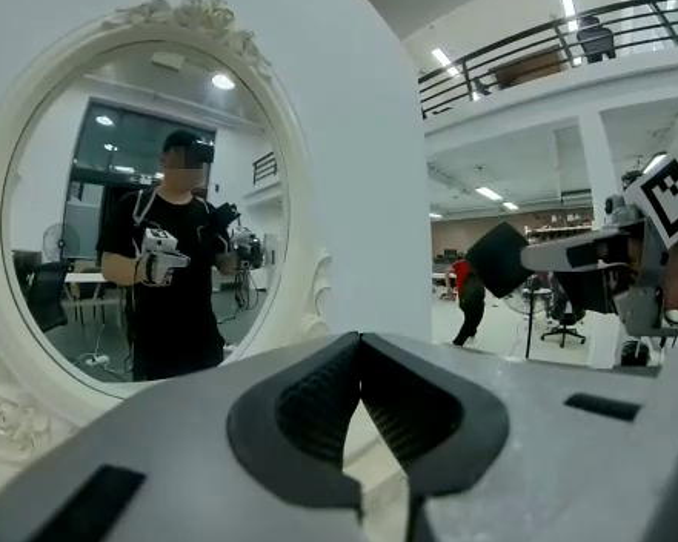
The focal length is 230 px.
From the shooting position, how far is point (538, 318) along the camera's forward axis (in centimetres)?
342.2

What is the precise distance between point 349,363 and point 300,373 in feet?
0.107

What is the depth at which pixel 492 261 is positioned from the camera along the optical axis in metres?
0.228

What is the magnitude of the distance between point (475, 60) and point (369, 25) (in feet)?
10.513

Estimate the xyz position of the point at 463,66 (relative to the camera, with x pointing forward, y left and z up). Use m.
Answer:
(2.112, -1.699, 2.710)

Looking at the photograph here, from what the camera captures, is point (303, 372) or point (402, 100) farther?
point (402, 100)

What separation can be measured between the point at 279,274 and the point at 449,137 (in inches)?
118.80

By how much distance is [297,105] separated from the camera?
0.391m

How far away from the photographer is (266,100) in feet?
1.123

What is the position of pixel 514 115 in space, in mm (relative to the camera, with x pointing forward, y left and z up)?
(1767, -1940, 1624)

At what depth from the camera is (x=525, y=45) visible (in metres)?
1.532

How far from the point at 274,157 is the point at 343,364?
40.6 centimetres

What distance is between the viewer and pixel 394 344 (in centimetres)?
10.2

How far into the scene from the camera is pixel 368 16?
20.85 inches

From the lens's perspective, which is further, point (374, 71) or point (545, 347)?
point (545, 347)

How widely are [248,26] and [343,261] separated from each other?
543mm

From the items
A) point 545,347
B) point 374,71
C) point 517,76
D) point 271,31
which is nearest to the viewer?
point 271,31

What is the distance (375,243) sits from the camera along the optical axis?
606 mm

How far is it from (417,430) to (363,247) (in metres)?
0.508

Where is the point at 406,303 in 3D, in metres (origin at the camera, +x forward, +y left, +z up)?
(0.734, -0.214, -0.107)

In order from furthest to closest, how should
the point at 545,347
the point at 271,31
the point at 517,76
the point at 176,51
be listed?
the point at 545,347
the point at 517,76
the point at 271,31
the point at 176,51

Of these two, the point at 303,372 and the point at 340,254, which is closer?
the point at 303,372

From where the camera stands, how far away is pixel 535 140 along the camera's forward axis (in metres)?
2.052
